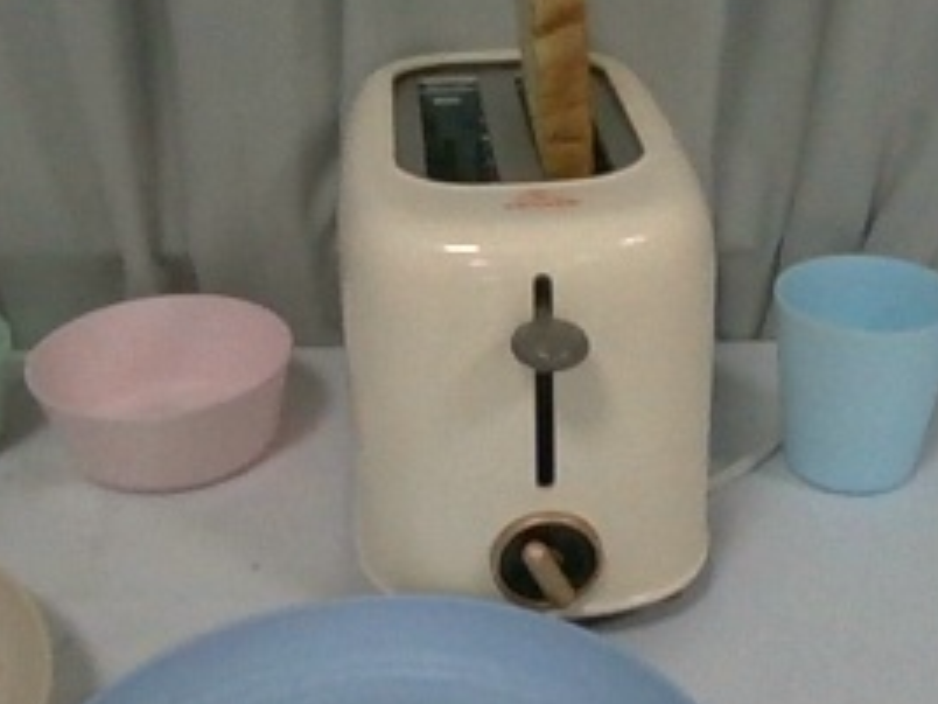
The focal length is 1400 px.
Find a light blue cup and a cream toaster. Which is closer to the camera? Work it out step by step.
Light blue cup: pixel (866, 422), depth: about 57.5 cm
Cream toaster: pixel (523, 309), depth: about 44.7 cm
Compare the depths: 44.7 < 57.5
Closer: cream toaster
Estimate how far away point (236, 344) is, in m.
0.673
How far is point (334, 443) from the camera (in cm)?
64.9
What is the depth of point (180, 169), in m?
0.655
